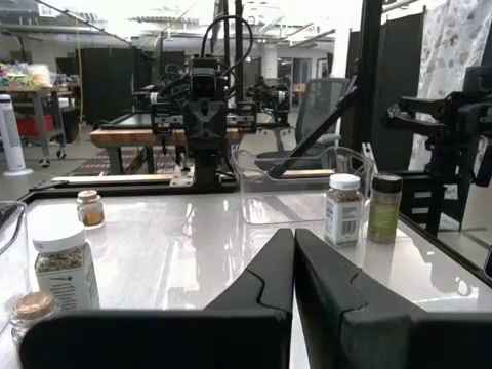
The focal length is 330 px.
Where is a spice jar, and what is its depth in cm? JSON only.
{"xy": [343, 195], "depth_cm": 50.5}
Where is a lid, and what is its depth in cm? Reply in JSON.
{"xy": [387, 182], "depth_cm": 51.8}
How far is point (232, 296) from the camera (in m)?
0.063
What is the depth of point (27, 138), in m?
4.439
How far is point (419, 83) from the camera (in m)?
3.276
